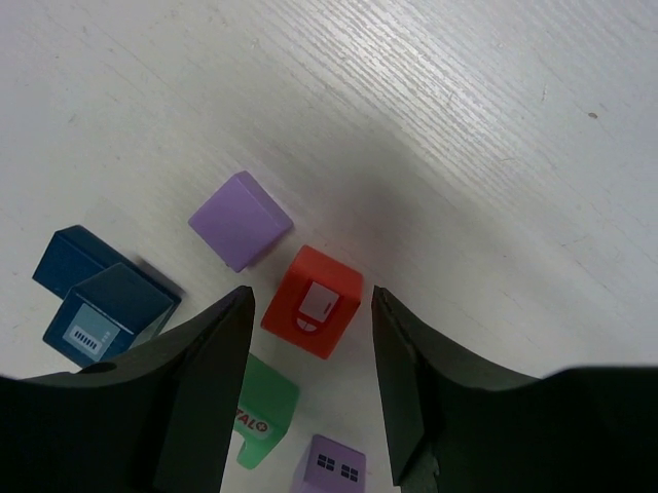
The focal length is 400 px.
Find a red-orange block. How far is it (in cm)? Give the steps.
Pixel: (313, 300)
Opposite edges: (294, 343), (337, 261)
Size in the image = √((337 - 294)² + (343 - 261)²) = 93 px
True size ≈ 3.7 cm
Distance = focal length · true size / size in the image = 400 · 3.7 / 93 = 15.9 cm
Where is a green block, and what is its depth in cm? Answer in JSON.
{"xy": [262, 411], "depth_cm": 17.0}
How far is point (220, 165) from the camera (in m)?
0.17
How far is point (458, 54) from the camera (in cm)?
14.7
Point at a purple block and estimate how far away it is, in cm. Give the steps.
Pixel: (240, 220)
Opposite edges: (211, 248), (268, 196)
Size in the image = √((268 - 211)² + (248 - 196)²) = 77 px
True size ≈ 3.2 cm
Distance = focal length · true size / size in the image = 400 · 3.2 / 77 = 16.6 cm
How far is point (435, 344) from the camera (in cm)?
9.2
